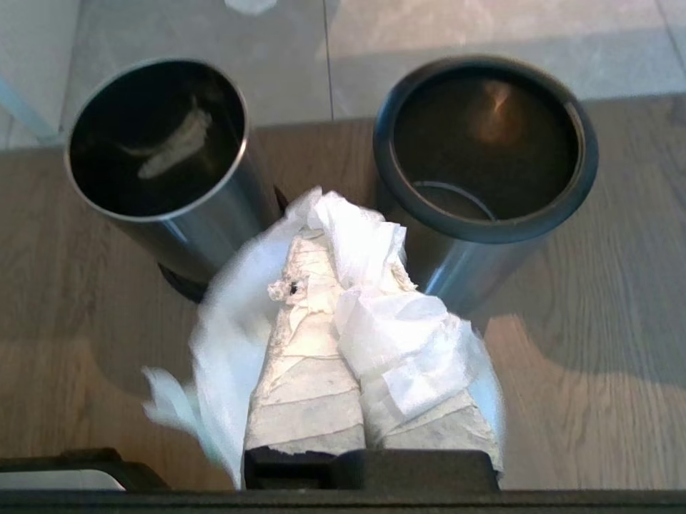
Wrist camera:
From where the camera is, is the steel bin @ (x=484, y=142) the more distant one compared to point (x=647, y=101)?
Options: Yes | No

No

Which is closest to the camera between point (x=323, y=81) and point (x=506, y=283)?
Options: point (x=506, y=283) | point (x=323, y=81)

point (x=506, y=283)

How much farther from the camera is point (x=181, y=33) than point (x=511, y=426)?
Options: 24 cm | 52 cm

24 cm

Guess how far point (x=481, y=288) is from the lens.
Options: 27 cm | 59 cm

59 cm

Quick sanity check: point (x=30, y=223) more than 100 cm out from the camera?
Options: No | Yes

No

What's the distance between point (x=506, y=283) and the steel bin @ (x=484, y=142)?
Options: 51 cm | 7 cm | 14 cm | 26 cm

26 cm

